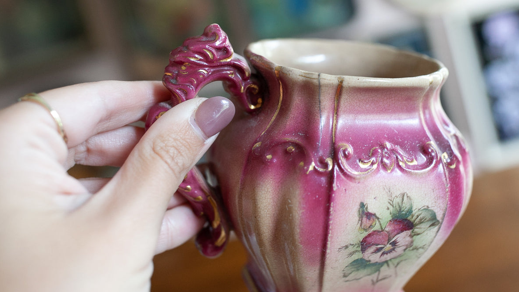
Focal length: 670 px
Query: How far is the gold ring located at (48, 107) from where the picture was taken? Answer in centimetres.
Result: Roughly 21.3 cm
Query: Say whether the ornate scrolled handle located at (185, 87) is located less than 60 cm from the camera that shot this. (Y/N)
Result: Y
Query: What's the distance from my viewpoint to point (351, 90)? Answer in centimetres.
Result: Roughly 21.8 cm
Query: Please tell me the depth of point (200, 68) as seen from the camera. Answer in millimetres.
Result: Roughly 223 mm
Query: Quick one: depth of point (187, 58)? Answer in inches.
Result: Roughly 8.7 in
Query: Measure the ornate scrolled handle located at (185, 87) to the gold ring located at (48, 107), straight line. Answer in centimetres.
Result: Roughly 4.3 cm
